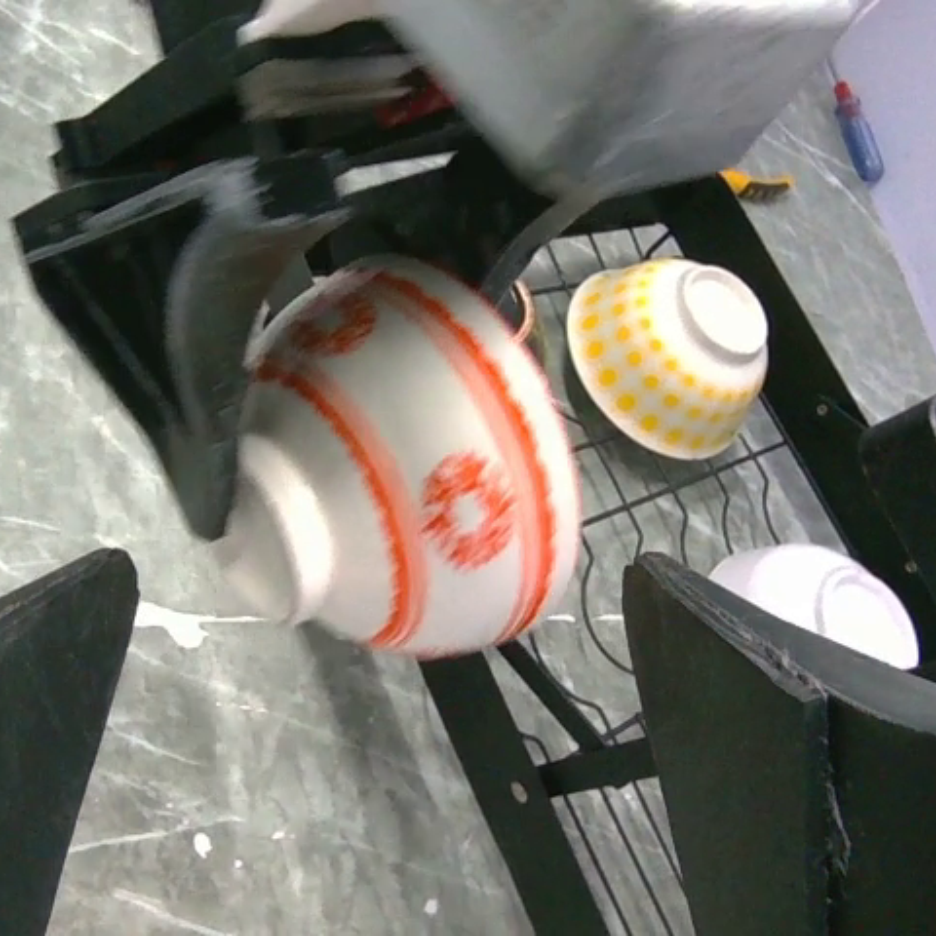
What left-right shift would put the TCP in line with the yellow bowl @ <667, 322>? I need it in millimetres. right 134 mm
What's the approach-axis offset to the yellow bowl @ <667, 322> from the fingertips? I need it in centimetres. approximately 24.7 cm
